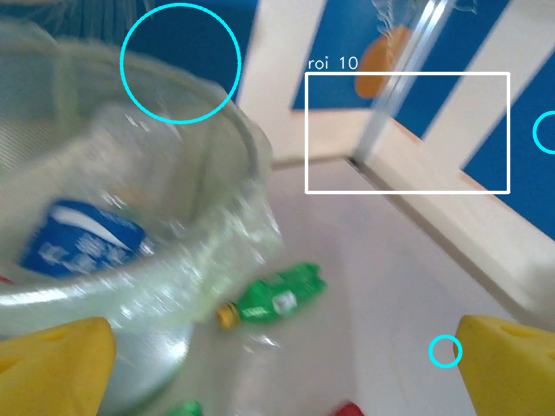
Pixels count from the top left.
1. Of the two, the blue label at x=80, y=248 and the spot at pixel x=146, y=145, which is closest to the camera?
the blue label at x=80, y=248
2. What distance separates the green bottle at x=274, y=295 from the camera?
approximately 0.439 metres
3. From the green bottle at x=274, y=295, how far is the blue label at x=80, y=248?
approximately 0.284 metres
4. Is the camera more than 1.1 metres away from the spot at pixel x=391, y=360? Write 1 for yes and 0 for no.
0
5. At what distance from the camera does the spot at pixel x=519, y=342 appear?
approximately 0.073 metres
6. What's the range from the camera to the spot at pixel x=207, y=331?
approximately 0.438 metres
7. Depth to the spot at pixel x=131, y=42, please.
approximately 0.455 metres
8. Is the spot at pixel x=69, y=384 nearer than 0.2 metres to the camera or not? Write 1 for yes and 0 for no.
1
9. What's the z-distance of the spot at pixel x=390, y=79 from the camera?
approximately 0.789 metres
